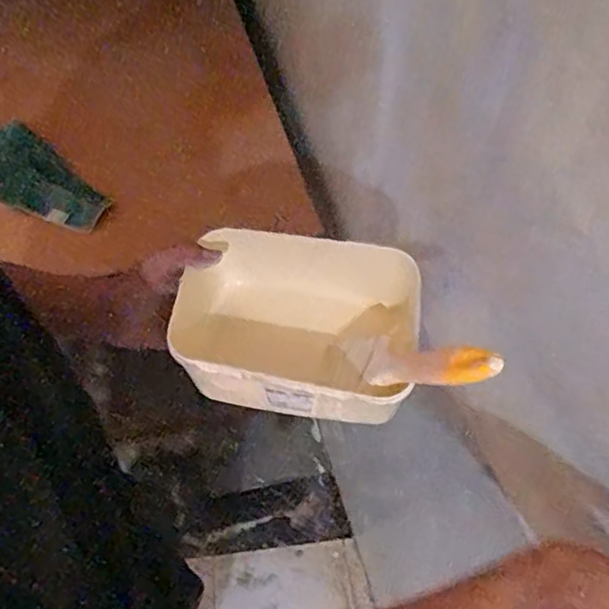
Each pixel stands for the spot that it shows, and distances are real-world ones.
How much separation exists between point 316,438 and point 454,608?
3.546 ft

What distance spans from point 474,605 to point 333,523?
1019mm

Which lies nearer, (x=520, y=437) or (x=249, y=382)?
(x=249, y=382)

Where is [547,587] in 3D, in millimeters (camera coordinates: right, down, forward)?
(154, 179, 383)

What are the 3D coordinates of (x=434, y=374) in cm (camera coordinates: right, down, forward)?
(8.6, 4.6, 40.1)

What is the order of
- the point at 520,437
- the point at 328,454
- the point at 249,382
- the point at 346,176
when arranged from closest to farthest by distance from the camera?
the point at 249,382
the point at 520,437
the point at 346,176
the point at 328,454

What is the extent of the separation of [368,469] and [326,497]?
0.118m

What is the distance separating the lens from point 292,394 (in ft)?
1.514

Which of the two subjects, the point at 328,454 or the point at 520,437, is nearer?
the point at 520,437

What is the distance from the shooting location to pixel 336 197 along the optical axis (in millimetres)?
1019

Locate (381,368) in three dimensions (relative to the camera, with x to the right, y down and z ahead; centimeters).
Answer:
(5.7, 4.8, 45.2)

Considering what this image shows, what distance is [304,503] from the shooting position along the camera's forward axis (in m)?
1.387

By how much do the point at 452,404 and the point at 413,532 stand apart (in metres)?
0.760

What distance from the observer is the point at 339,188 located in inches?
39.87

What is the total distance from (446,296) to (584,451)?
0.218m

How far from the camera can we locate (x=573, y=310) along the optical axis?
17.51 inches

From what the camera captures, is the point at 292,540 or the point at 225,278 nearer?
the point at 225,278

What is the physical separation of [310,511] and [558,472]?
0.953 m

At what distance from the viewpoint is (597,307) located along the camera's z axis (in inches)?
16.57

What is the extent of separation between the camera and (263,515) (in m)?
1.362

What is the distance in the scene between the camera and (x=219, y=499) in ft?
4.528

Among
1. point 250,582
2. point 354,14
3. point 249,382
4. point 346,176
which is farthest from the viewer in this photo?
point 250,582

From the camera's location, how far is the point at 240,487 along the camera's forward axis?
1.401 m
